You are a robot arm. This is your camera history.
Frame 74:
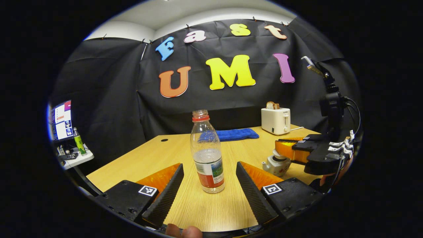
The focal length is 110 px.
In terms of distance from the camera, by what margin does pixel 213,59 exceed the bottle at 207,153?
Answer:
approximately 510 mm
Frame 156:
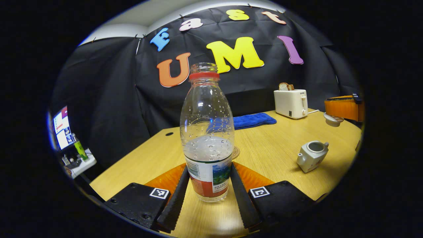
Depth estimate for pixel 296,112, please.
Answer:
approximately 370 mm
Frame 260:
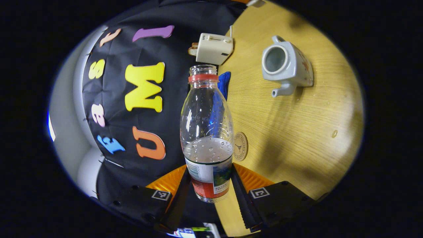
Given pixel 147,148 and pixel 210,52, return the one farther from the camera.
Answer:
pixel 147,148
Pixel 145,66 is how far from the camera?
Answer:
approximately 471 mm
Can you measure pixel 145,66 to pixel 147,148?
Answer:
approximately 655 mm
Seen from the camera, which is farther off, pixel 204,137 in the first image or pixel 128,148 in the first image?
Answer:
pixel 128,148 in the first image
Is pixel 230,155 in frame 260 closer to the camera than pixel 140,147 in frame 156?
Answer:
yes
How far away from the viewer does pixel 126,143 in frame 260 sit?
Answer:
approximately 642 mm
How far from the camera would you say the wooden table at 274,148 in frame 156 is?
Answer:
approximately 253 mm
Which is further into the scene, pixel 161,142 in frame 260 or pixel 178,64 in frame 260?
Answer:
pixel 161,142 in frame 260
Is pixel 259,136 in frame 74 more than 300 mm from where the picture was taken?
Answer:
yes
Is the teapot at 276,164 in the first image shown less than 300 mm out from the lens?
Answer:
yes
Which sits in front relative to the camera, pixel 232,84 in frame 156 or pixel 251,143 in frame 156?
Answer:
pixel 251,143 in frame 156
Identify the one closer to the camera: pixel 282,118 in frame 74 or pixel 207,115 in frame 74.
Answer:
pixel 207,115 in frame 74
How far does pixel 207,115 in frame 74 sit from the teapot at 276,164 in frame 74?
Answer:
approximately 189 mm
